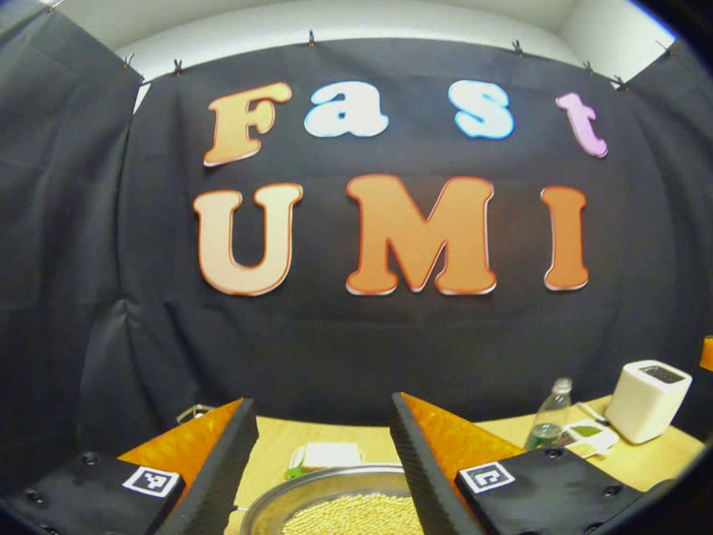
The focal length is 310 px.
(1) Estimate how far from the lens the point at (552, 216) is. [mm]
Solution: approximately 584 mm
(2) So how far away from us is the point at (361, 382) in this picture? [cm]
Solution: approximately 67.2 cm
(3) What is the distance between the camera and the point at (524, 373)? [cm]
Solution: approximately 61.9 cm
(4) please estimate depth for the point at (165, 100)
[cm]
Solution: approximately 72.1 cm
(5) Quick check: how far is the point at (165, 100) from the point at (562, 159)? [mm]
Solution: approximately 1189 mm
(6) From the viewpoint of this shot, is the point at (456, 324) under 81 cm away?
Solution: yes
